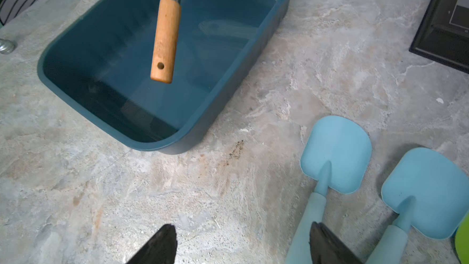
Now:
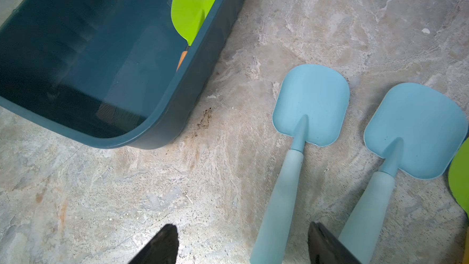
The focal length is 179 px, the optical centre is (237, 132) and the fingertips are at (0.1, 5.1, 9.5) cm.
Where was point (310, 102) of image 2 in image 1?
[335, 151]
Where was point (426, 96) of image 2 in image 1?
[438, 162]
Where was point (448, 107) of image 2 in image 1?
[458, 176]
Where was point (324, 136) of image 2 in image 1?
[346, 184]
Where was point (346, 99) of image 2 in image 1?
[368, 154]
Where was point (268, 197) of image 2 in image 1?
[290, 233]
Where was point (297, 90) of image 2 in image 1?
[323, 138]
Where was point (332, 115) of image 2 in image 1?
[353, 166]
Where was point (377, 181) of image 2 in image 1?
[391, 234]
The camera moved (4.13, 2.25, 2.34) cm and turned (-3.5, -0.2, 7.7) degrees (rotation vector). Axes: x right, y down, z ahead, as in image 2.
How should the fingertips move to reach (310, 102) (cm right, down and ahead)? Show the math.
In image 1: (335, 151)
Lens distortion: small
With the camera's turn undone = (335, 151) rotated by (3.5, 0.2, -7.7) degrees = (337, 127)
Shift in x = 337 - 310 = 27 px
Pixels from centre = 337 - 237 = 100 px
Depth = (focal length * move right - pixels from centre * move ahead) / shift = (179 * 4.13 - 100 * 2.34) / 27 = (739.27 - 234) / 27 = 505.27 / 27 = 18.7 cm
Right of the camera ~ 7.6 cm
Down from the camera ~ -2.9 cm
From the fingertips = (right, down, depth) - fingertips = (7.6, -2.9, 18.7) - (0.1, 5.1, 9.5) = (7.5, -8.0, 9.2) cm
If I closed now, would that point be between the fingertips? no
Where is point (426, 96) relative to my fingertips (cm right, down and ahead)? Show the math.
In image 1: (438, 162)
Lens distortion: small, but non-square pixels can throw off triangulation
Estimated depth ~ 17.9 cm
Right of the camera ~ 19.0 cm
Down from the camera ~ -3.4 cm
From the fingertips = (right, down, depth) - fingertips = (19.0, -3.4, 17.9) - (0.1, 5.1, 9.5) = (18.9, -8.5, 8.4) cm
If I closed now, would that point be between the fingertips? no
